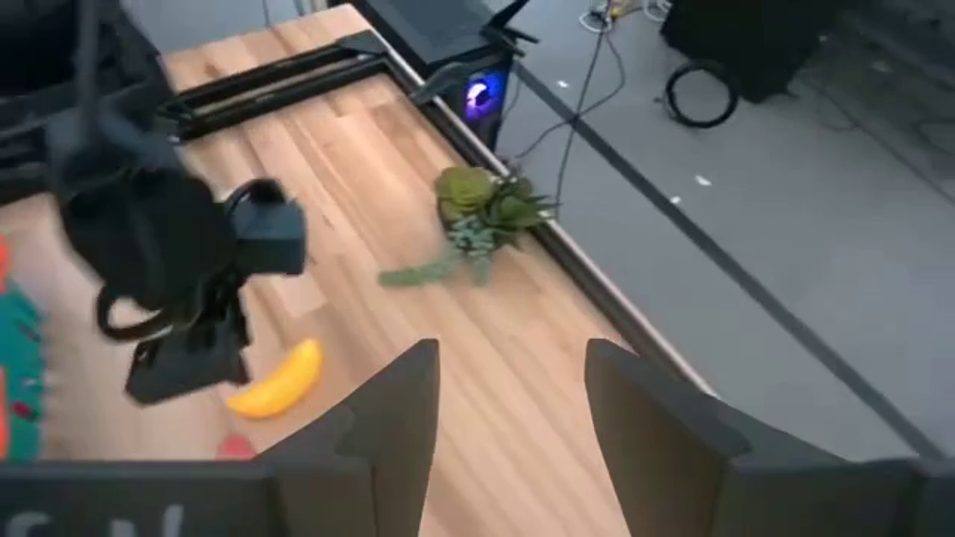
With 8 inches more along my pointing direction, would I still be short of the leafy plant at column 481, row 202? Yes.
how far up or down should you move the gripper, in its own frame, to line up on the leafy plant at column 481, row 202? Down by 2.3 inches.
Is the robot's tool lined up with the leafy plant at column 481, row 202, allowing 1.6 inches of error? No.
